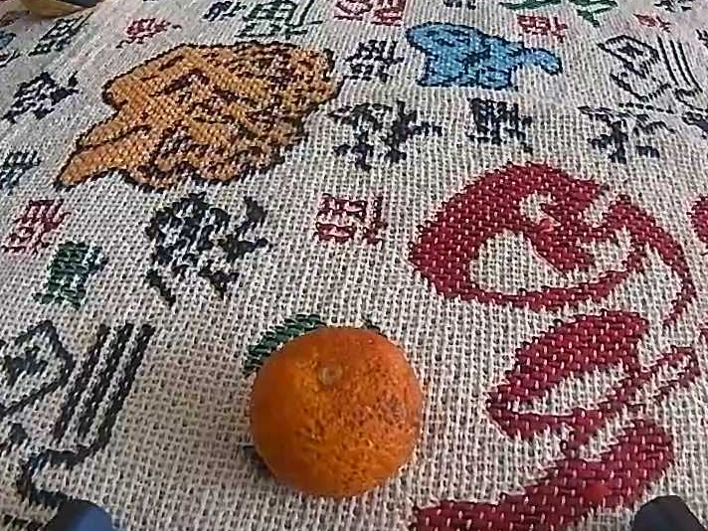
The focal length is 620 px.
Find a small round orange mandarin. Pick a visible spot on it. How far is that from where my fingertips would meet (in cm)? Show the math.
Where the fingertips would meet: at (373, 504), depth: about 12.9 cm
Small round orange mandarin: at (334, 413), depth: about 10.3 cm
Forward = object depth - fingertip depth = 10.3 - 12.9 = -2.6 cm
Right of the fingertips: about -0.7 cm
Down from the fingertips: about -2.3 cm
Total distance = sqrt(forward^2 + right^2 + down^2) = sqrt((-2.6)^2 + (-0.7)^2 + (-2.3)^2) = 3.5 cm
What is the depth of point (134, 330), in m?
0.14
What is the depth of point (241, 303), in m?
0.14
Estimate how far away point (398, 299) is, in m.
0.14
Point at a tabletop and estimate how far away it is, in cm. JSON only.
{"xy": [656, 122], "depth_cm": 18.0}
